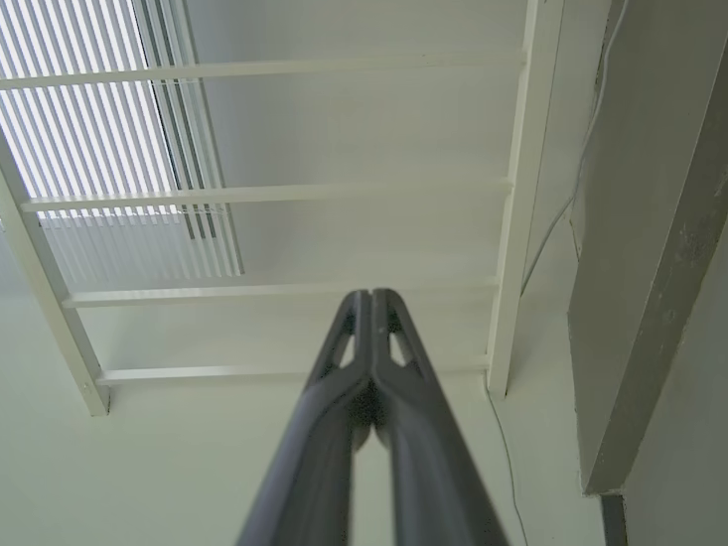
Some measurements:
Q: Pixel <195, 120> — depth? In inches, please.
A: 32.6 inches
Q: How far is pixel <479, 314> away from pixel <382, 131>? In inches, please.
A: 16.8 inches
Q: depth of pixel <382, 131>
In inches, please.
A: 37.6 inches
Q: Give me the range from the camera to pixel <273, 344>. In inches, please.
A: 40.6 inches
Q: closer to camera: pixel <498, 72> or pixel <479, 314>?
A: pixel <498, 72>
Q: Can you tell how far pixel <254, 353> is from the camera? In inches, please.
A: 40.5 inches
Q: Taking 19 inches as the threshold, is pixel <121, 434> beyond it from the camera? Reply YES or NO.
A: YES
